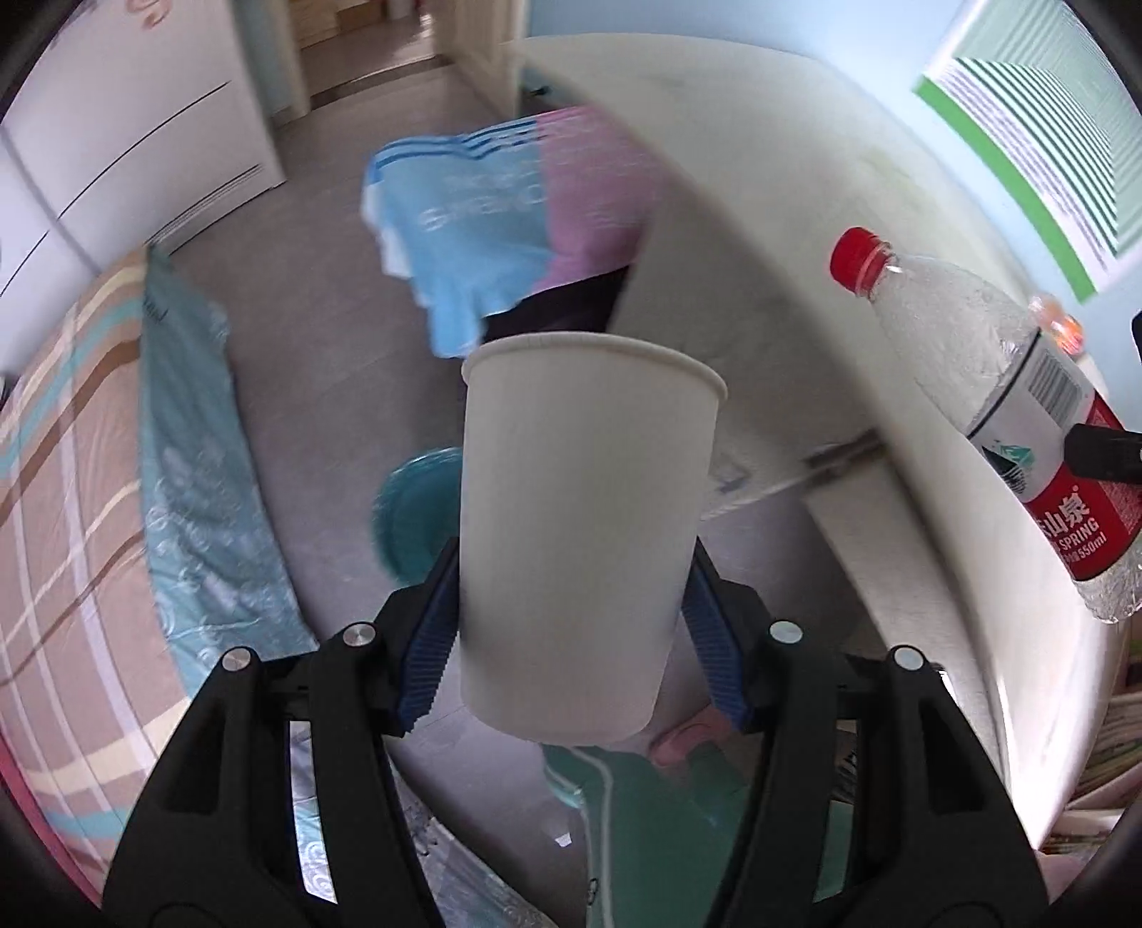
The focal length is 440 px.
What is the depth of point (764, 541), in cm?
94.5
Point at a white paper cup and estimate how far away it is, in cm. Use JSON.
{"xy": [589, 436], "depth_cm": 8.8}
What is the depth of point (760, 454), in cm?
46.8
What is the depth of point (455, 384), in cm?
96.5
